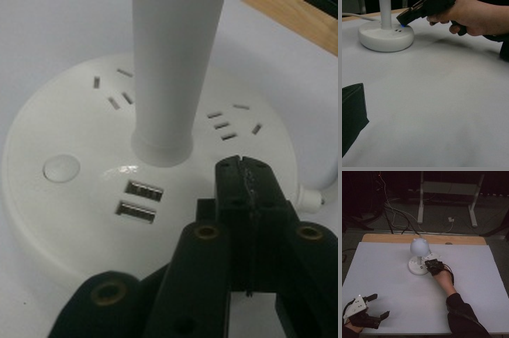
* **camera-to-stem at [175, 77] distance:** 7.0 cm
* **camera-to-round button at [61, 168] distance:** 11.4 cm
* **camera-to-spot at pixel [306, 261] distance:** 5.9 cm
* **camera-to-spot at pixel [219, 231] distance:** 7.0 cm
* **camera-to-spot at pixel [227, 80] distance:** 14.7 cm
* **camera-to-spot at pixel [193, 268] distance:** 5.9 cm
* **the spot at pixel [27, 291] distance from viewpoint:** 11.8 cm
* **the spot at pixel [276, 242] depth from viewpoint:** 7.2 cm
